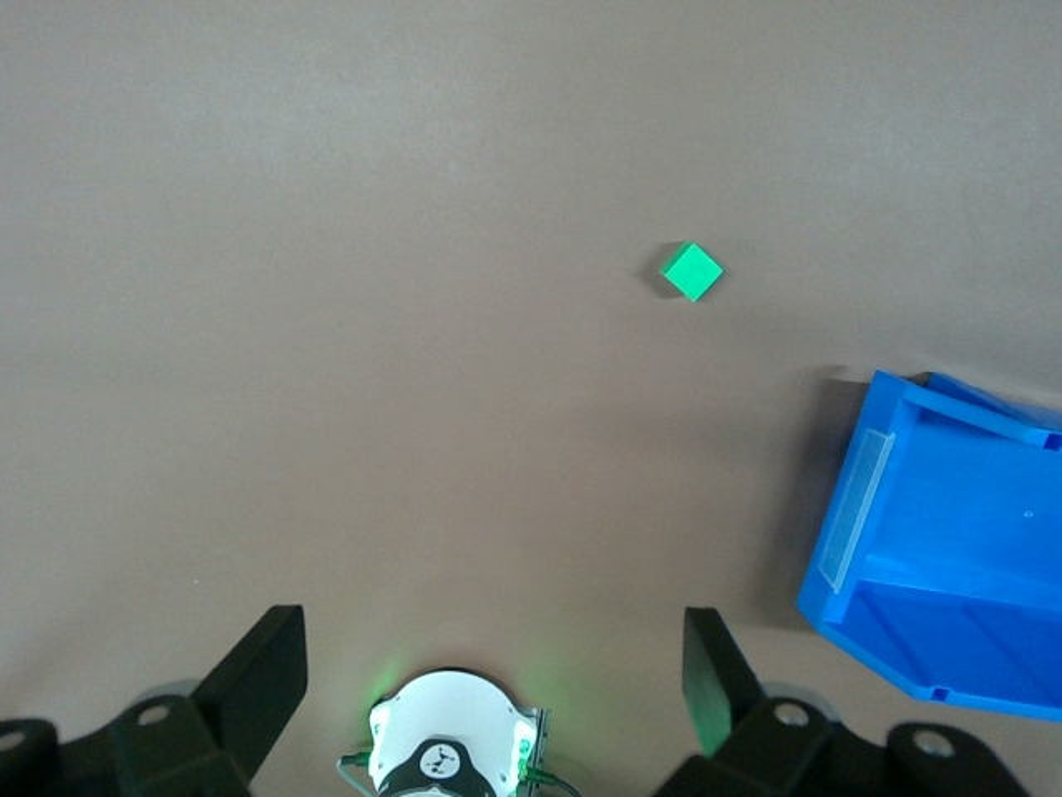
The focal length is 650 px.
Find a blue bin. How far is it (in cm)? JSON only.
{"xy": [935, 576], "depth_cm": 61.8}
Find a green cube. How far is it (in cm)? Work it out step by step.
Location: (691, 269)
Edges: (673, 254), (708, 286)
Apparent size = √((708 − 673)² + (286 − 254)²) = 47 px
Physical size ≈ 4.0 cm
Distance = focal length × physical size / apparent size = 650 × 4.0 / 47 = 55.3 cm
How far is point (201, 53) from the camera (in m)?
0.513
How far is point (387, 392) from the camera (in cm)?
58.9
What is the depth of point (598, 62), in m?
0.505
